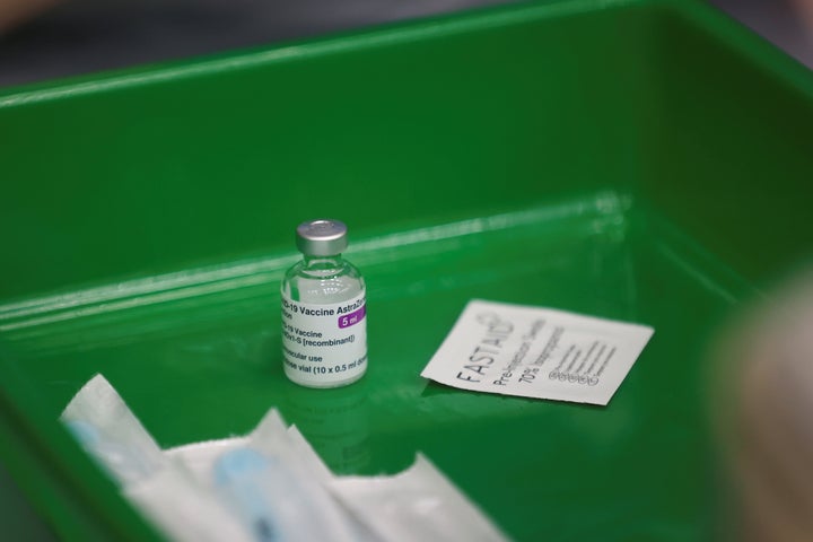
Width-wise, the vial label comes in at 0.026 m.
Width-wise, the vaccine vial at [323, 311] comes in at 0.021 m.
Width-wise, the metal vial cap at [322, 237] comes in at 0.012 m.
